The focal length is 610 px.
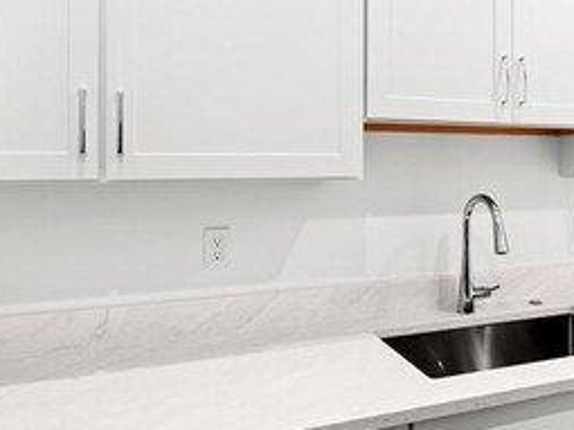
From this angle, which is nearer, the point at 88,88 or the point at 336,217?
the point at 88,88

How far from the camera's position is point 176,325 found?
5.74 ft

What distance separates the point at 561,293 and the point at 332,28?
1.30m

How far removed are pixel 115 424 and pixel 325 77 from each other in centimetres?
90

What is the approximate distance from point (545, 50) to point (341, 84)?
0.68m

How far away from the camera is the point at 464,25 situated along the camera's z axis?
5.38ft

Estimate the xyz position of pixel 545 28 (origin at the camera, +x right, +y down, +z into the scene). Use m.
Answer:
(0.78, -0.56, 1.72)

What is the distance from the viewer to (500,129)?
6.51ft

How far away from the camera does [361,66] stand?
1.56m

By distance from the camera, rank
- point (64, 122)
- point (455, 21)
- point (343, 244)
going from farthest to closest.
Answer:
point (343, 244) > point (455, 21) > point (64, 122)

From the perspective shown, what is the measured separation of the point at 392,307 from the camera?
1944 millimetres

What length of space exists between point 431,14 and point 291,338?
978mm

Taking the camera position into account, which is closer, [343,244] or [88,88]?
[88,88]

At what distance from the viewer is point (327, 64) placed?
1.53 meters

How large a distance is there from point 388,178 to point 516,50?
56 cm

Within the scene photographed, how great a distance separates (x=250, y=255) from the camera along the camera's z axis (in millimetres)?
1843

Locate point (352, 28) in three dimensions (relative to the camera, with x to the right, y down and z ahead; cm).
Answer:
(18, -48, 154)

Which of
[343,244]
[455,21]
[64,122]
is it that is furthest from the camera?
[343,244]

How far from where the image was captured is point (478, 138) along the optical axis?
80.3 inches

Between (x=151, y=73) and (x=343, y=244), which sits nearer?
(x=151, y=73)

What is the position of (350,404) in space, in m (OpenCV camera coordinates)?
(0.14, 0.38, 1.23)

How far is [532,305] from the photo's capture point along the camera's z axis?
1.98 metres

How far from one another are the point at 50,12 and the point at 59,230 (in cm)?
58
